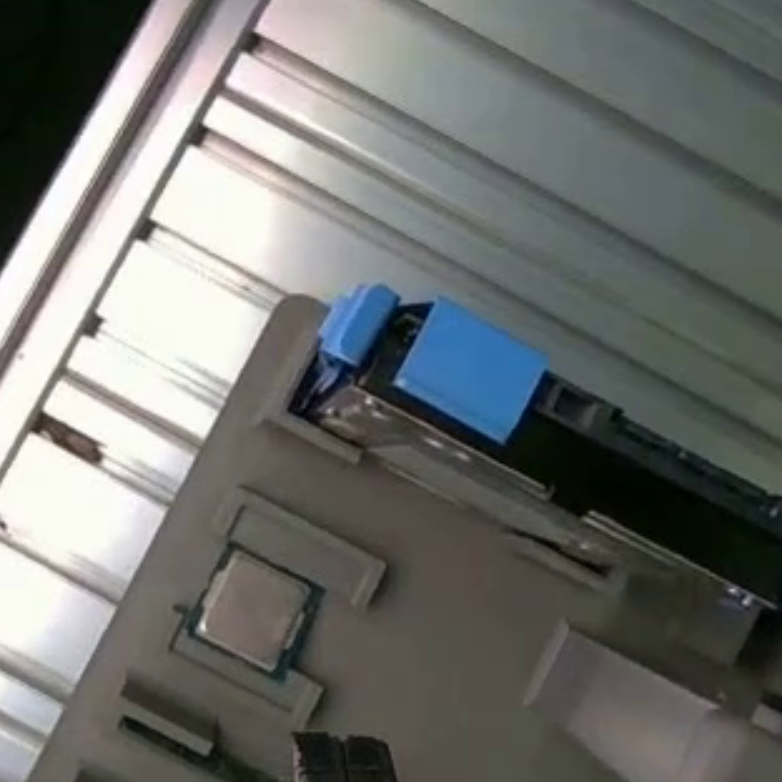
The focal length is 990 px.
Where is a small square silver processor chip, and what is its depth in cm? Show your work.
Position in the image: (254, 607)
Edges: (210, 589), (297, 633)
Span in pixels = sqrt((297 - 210)**2 + (633 - 589)**2) = 97 px
True span ~ 3.4 cm
Distance from the camera = focal length * true span / span in pixels = 990 * 3.4 / 97 = 34.7 cm
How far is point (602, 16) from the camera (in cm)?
36.9
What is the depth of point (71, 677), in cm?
35.5
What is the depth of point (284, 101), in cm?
36.5
